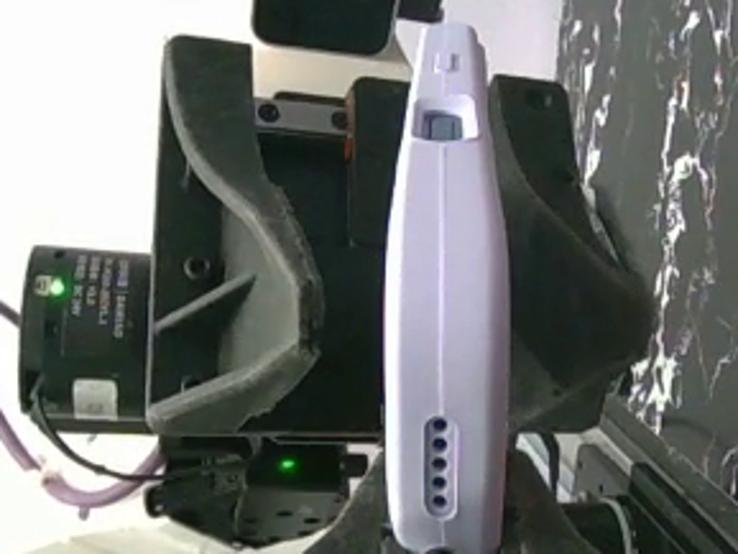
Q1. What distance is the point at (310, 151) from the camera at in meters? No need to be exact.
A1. roughly 0.27 m

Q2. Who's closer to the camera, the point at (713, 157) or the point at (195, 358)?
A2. the point at (195, 358)

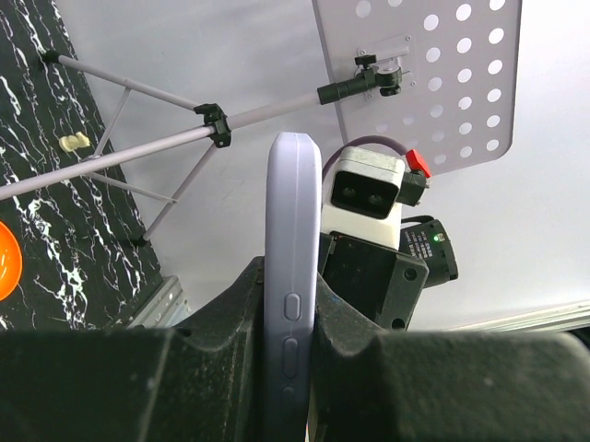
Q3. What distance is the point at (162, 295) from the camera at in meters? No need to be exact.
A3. roughly 0.76 m

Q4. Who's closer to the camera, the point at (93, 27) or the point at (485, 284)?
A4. the point at (93, 27)

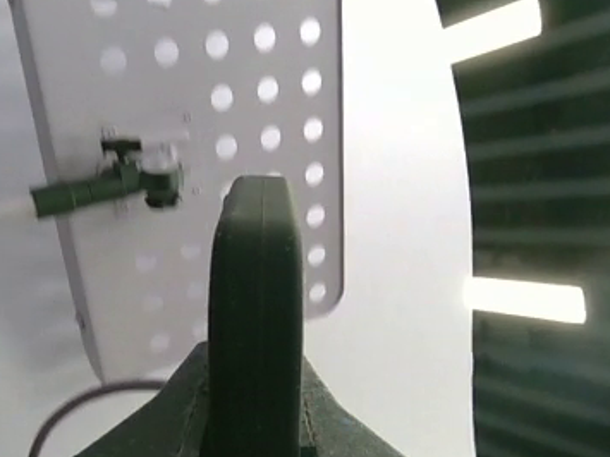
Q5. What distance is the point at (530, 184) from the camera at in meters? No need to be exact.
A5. roughly 2.48 m

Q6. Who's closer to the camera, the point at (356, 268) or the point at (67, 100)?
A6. the point at (67, 100)

